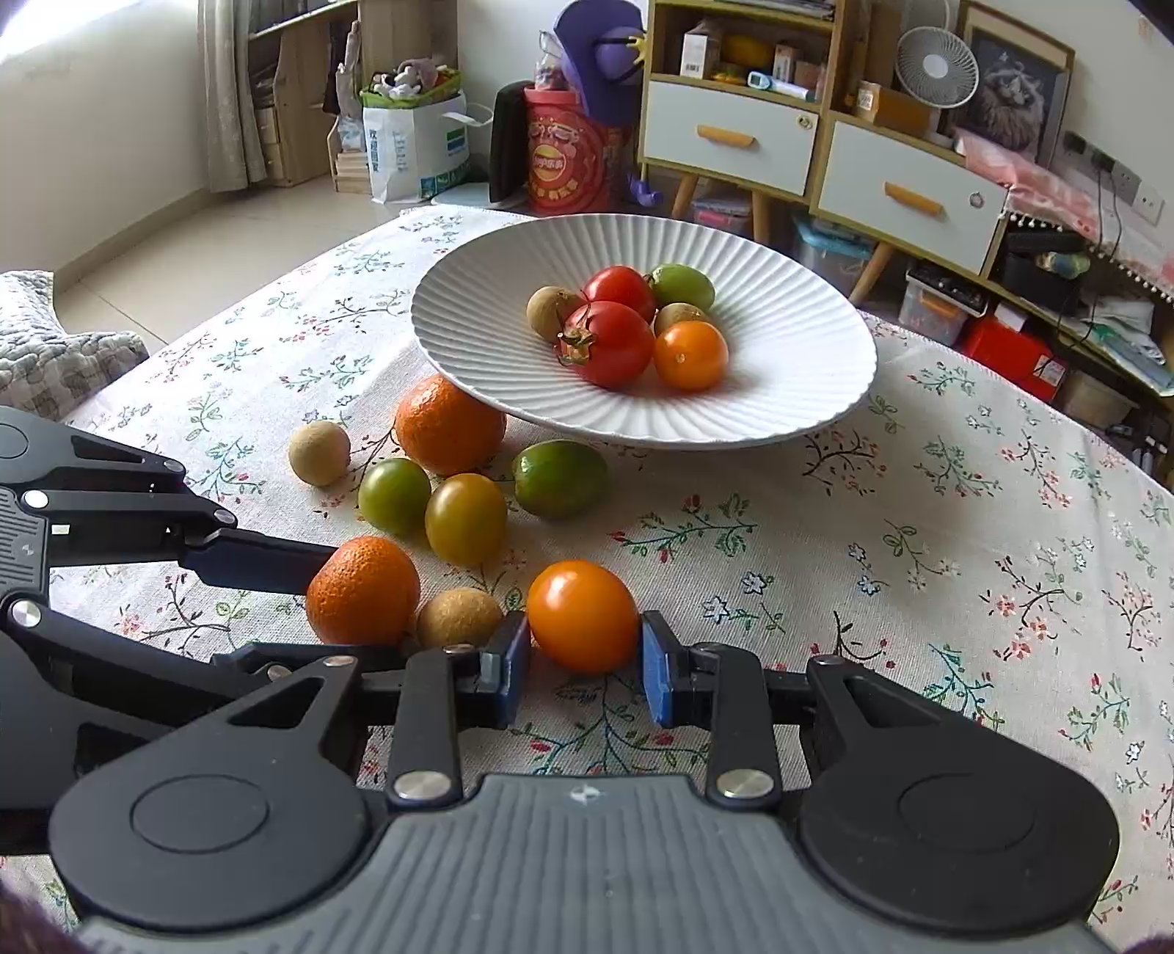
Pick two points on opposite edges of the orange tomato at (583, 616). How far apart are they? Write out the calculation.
Actual size ≈ 2.9 cm
Edges: (583, 561), (583, 674)
Size in the image = 674 − 561 = 113 px
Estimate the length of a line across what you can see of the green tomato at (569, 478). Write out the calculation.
Actual size ≈ 3.2 cm
Edges: (515, 484), (606, 474)
Size in the image = √((606 − 515)² + (484 − 474)²) = 92 px
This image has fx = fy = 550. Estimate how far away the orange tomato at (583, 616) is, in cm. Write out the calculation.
Distance from the camera = focal length × actual size / size in the image = 550 × 2.9 / 113 = 14.1 cm
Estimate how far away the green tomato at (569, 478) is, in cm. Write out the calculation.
Distance from the camera = focal length × actual size / size in the image = 550 × 3.2 / 92 = 19.1 cm
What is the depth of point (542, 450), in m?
0.19
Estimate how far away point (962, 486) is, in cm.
21.9
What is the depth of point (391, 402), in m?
0.24
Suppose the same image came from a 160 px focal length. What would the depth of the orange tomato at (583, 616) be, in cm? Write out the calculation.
Distance from the camera = focal length × actual size / size in the image = 160 × 2.9 / 113 = 4.1 cm
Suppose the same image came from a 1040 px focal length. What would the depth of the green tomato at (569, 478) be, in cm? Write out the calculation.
Distance from the camera = focal length × actual size / size in the image = 1040 × 3.2 / 92 = 36.2 cm
